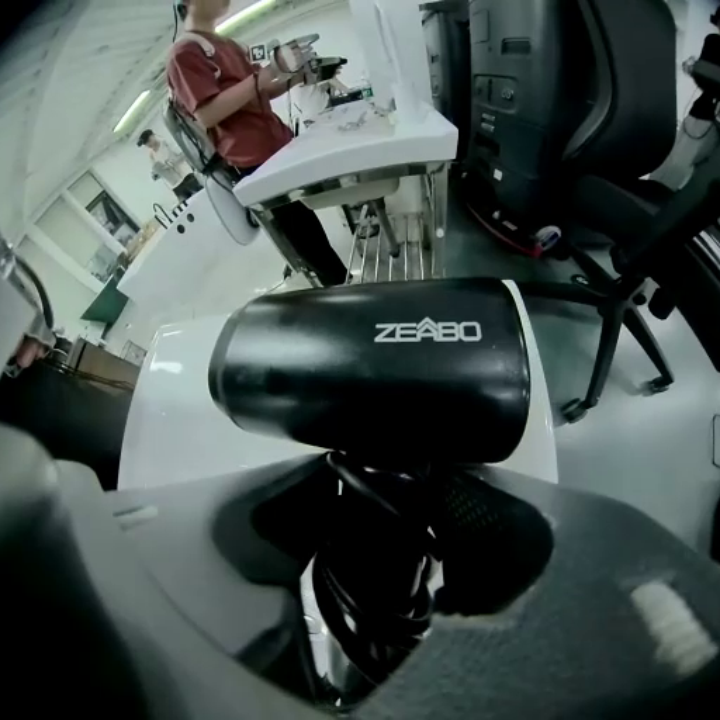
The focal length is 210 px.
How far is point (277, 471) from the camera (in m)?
0.07
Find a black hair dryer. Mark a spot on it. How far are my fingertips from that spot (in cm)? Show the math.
Where the fingertips would meet: at (369, 452), depth ≈ 10.7 cm
Black hair dryer: at (374, 370), depth ≈ 7.1 cm
Forward = object depth - fingertip depth = 7.1 - 10.7 = -3.6 cm
Right of the fingertips ≈ 0.4 cm
Down from the fingertips ≈ -4.7 cm
Distance = sqrt(forward^2 + right^2 + down^2) = sqrt((-3.6)^2 + 0.4^2 + (-4.7)^2) = 5.9 cm
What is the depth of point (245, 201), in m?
0.38
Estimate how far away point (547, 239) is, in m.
0.62
